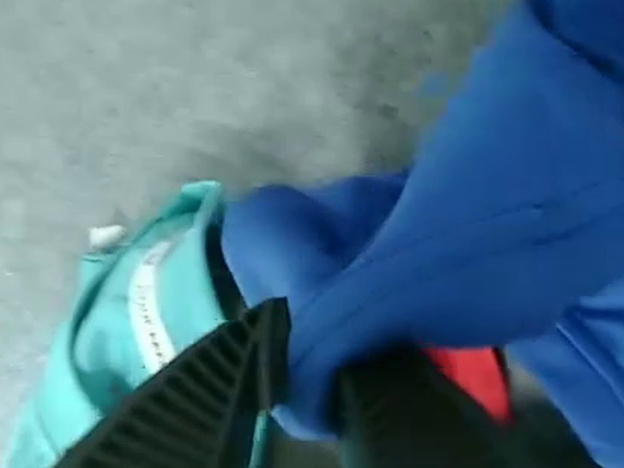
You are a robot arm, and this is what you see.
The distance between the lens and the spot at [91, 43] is 33 cm.
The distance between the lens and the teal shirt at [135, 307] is 22 cm.
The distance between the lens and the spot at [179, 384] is 10 cm.
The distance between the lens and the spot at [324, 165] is 27 cm.
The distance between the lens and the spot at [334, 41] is 27 cm.
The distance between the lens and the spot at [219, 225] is 24 cm.
